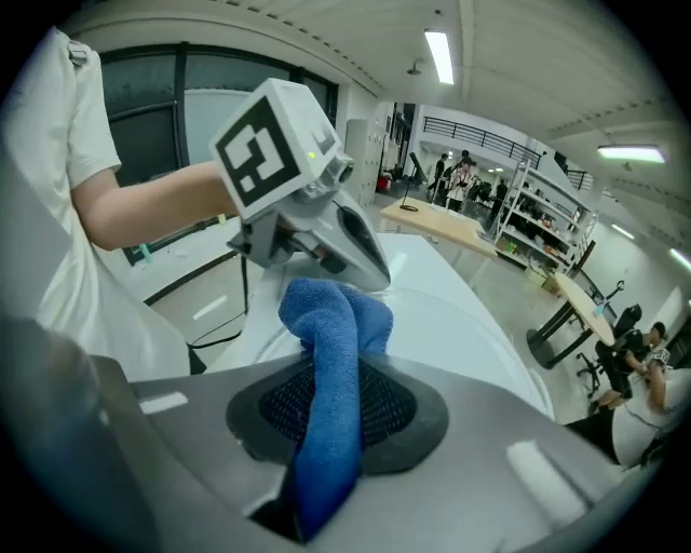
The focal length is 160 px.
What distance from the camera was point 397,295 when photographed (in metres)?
0.188

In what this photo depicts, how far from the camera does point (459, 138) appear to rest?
15.744ft

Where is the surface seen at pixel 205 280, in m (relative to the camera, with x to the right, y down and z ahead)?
(-1.555, 0.100, 1.485)

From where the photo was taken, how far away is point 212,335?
1.073 metres

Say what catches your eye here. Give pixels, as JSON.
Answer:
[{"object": "blue cloth", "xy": [334, 325]}]

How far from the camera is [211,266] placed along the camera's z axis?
1.600 metres

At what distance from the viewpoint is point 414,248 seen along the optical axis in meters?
0.285

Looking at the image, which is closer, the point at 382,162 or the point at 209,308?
the point at 209,308

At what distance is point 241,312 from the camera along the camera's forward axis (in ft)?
4.197

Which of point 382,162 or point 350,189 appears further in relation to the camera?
point 382,162

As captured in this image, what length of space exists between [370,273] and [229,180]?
0.445ft

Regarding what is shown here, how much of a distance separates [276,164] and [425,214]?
1630 mm

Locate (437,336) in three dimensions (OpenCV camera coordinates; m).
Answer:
(0.098, 0.068, 0.150)

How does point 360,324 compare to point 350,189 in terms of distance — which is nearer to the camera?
point 360,324

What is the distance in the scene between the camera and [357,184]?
2.875 m

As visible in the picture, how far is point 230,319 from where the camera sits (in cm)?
121.4

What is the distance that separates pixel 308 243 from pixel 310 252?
0.010m

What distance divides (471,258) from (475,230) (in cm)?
144.2
